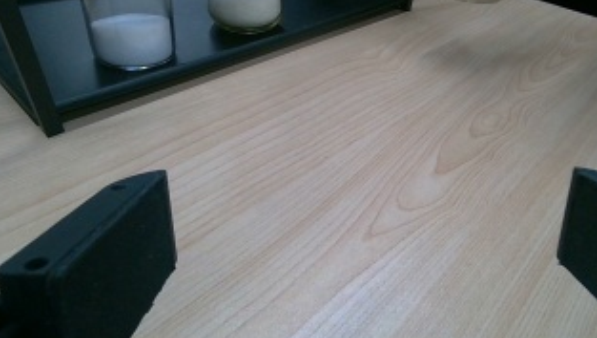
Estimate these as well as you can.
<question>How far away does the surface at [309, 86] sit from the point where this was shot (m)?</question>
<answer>0.353 m</answer>
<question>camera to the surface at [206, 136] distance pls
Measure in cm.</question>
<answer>28.2 cm</answer>
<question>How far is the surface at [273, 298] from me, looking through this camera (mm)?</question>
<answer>187 mm</answer>
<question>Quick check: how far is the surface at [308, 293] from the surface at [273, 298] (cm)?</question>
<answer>1.6 cm</answer>
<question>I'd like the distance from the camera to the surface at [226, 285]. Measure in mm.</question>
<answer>191 mm</answer>
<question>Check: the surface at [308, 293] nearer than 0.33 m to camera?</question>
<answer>yes</answer>
